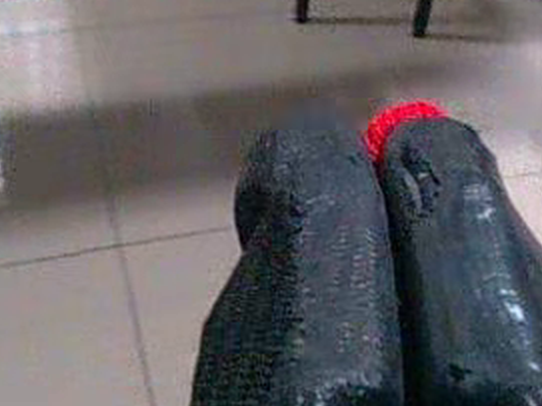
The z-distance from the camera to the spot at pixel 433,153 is 8.0 centimeters.
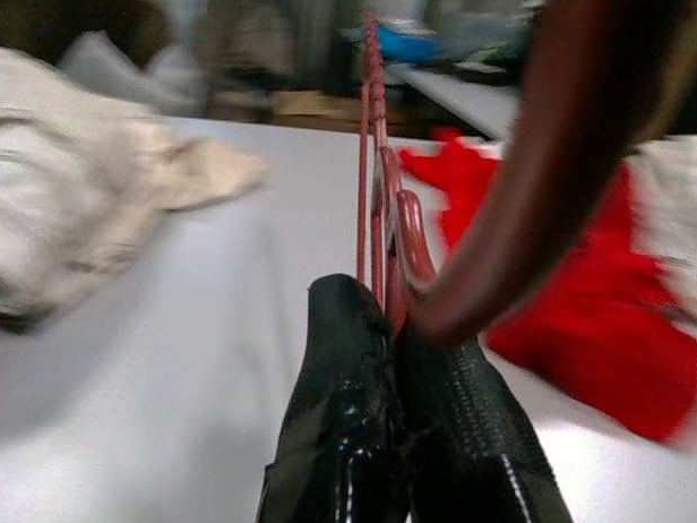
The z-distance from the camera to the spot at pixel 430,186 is 59.5 centimeters.
